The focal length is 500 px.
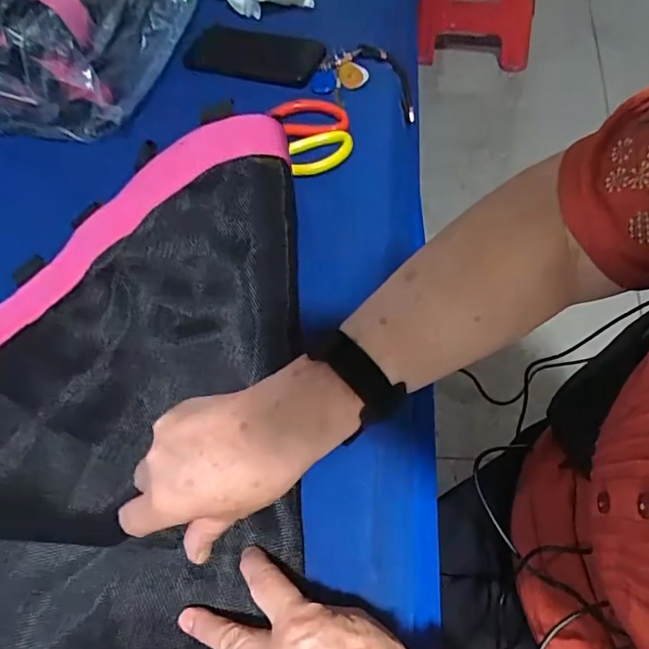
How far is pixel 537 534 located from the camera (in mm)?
354

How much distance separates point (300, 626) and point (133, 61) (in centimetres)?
64.6

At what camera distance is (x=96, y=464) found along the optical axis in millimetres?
411

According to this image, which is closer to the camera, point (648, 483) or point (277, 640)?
point (648, 483)

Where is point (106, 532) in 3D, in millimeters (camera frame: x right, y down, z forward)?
(-159, 158, 374)

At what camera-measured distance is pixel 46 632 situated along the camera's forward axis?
1.110 ft

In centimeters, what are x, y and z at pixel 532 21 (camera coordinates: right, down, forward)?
(78.9, -108.1, 197.6)

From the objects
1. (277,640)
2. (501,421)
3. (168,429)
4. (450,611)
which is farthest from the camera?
(501,421)

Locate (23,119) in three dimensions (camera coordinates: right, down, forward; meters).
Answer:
(-0.315, -0.207, 0.642)

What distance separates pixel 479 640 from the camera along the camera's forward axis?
367mm

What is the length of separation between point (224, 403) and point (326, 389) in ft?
0.219

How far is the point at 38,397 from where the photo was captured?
0.456 metres

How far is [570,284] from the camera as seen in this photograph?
32.0 centimetres

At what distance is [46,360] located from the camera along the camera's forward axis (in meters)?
0.473

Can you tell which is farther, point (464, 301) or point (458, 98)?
point (458, 98)

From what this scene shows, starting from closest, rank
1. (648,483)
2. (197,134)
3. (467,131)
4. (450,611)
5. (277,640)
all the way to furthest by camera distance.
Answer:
(648,483)
(277,640)
(450,611)
(197,134)
(467,131)

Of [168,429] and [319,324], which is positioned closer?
[168,429]

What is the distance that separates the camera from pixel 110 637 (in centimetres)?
33.0

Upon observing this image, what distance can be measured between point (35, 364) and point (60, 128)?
0.300 meters

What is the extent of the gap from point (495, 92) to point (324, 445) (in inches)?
68.21

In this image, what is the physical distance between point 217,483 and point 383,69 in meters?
0.551

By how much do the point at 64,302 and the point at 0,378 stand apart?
0.272 feet

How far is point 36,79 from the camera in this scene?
619mm
